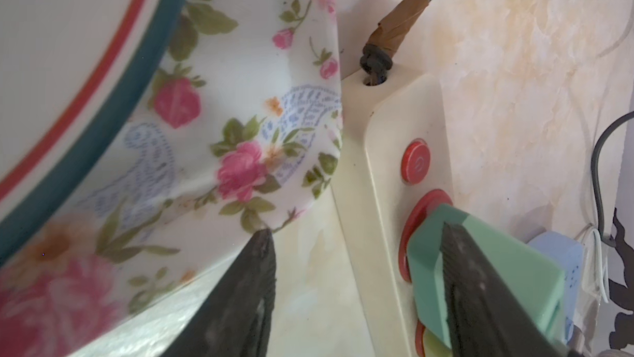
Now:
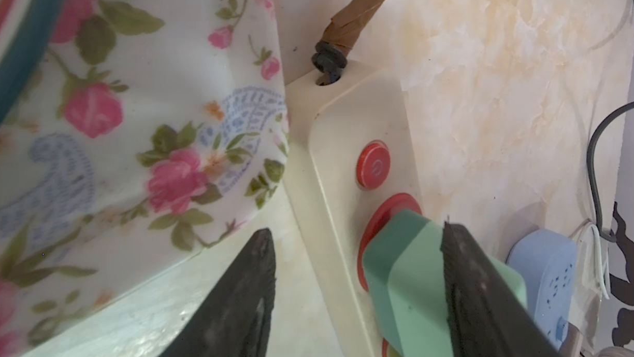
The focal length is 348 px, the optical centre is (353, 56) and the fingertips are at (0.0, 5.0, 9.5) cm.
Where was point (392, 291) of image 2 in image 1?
[438, 278]
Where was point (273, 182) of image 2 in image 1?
[328, 174]
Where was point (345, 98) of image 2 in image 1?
[396, 97]
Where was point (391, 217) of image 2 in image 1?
[430, 211]
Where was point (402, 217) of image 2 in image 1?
[441, 211]
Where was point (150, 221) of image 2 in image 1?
[220, 207]
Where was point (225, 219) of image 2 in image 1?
[286, 207]
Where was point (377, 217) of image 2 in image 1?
[417, 210]
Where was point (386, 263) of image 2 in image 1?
[430, 252]
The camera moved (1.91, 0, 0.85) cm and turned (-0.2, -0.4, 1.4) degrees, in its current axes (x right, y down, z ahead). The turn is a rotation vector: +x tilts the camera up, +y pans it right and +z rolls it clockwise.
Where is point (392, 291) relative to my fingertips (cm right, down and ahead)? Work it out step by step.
Match in image 1: (438, 278)
Lens distortion: small
With the camera's turn undone = (438, 278) rotated by (0.2, 0.4, -1.4) degrees = (446, 275)
Shift in x = 446 - 392 = 54 px
Pixels from centre = 446 - 353 = 93 px
Depth = (focal length * move right - pixels from centre * move ahead) / shift = (348 * 1.91 - 93 * 0.85) / 54 = (664.68 - 79.05) / 54 = 585.63 / 54 = 10.8 cm
Right of the camera: about 1.2 cm
Down from the camera: about 6.8 cm
Offset = (right, down, depth) - fingertips = (1.2, 6.8, 10.8) - (0.0, 5.0, 9.5) = (1.2, 1.8, 1.3) cm
Would the fingertips close on that exact spot? no
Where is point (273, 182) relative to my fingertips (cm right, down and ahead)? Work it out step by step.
Match in image 1: (328, 174)
Lens distortion: small
With the camera's turn undone = (328, 174) rotated by (0.2, 0.4, -1.4) degrees = (333, 173)
Shift in x = 333 - 273 = 60 px
Pixels from centre = 333 - 353 = -20 px
Depth = (focal length * move right - pixels from centre * move ahead) / shift = (348 * 1.91 - (-20) * 0.85) / 60 = (664.68 - (-17)) / 60 = 681.68 / 60 = 11.4 cm
Right of the camera: about -2.6 cm
Down from the camera: about 3.9 cm
Offset = (right, down, depth) - fingertips = (-2.6, 3.9, 11.4) - (0.0, 5.0, 9.5) = (-2.6, -1.1, 1.9) cm
Would the fingertips close on that exact spot? no
